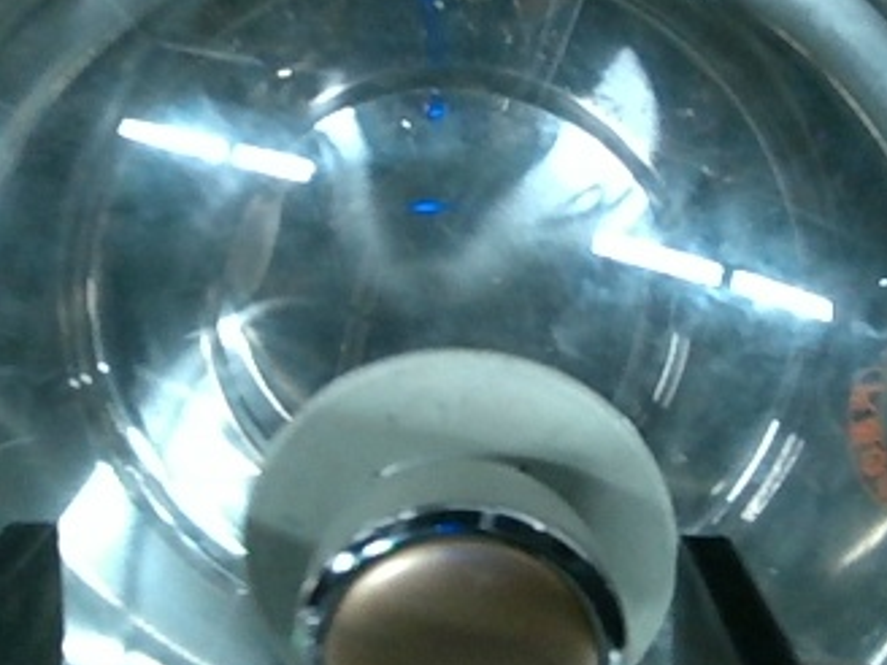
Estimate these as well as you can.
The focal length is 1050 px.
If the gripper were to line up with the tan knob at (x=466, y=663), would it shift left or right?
Right
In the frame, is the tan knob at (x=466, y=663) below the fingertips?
Yes
